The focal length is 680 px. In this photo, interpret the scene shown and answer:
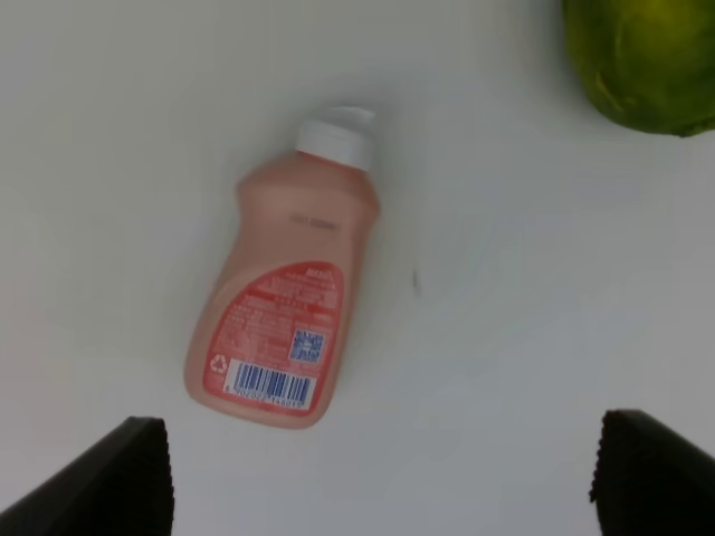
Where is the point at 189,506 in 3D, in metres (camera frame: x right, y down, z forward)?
(-0.068, 0.091, 0.265)

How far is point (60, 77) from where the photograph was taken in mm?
245

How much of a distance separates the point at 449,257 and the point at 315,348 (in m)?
0.06

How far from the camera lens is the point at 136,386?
10.18 inches

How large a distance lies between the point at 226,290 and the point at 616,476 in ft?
0.48

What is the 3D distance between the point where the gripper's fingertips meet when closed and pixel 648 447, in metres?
0.04

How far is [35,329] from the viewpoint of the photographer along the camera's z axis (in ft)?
0.84

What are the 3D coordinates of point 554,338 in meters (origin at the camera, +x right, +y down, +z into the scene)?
(0.073, 0.025, 0.259)

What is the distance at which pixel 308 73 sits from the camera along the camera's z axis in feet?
0.81

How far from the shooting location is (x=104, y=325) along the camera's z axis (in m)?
0.26

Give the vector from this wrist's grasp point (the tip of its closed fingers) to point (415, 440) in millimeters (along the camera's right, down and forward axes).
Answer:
(17, 35, 139)

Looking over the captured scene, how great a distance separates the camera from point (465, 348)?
259mm

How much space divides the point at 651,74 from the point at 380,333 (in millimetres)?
126

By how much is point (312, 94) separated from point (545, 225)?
0.324 ft

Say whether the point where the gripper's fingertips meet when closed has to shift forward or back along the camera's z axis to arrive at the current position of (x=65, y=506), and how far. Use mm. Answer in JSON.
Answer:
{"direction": "back", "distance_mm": 34}

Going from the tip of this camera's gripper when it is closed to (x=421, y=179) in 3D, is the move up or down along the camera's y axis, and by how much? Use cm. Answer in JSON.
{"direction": "up", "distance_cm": 6.4}

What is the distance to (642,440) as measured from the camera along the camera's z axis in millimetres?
105

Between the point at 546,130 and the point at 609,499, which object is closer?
the point at 609,499

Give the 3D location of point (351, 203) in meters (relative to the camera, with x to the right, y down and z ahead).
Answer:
(-0.004, -0.023, 0.224)

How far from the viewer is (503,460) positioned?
26.5 centimetres

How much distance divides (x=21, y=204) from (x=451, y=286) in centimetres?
16.1

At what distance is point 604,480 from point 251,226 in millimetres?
145

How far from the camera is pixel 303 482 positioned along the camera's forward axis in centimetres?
26.5

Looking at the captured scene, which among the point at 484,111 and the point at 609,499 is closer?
the point at 609,499
